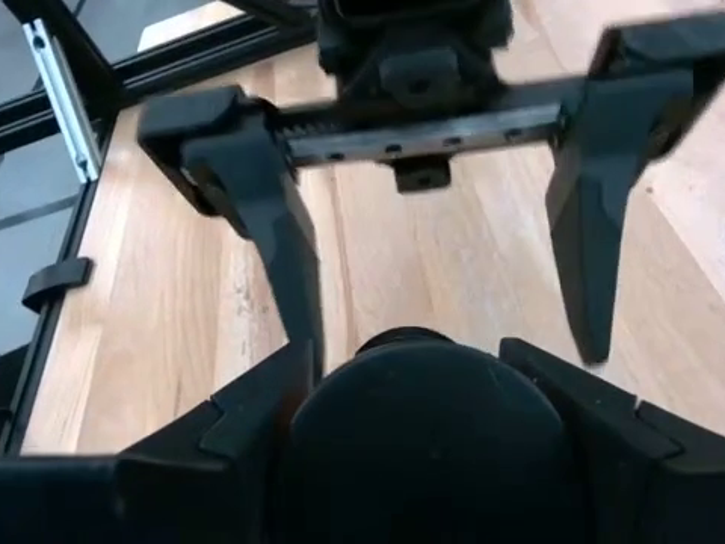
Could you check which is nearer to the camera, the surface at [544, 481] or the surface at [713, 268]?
The closer one is the surface at [544, 481].
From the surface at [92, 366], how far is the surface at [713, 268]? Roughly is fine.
About 381 millimetres.
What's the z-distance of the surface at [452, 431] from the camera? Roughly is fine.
About 70 millimetres from the camera.
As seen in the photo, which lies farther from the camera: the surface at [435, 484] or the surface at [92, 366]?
The surface at [92, 366] is more distant.
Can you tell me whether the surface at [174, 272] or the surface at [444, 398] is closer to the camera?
Closer: the surface at [444, 398]
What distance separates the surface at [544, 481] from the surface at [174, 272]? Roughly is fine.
I'd say 337 millimetres.
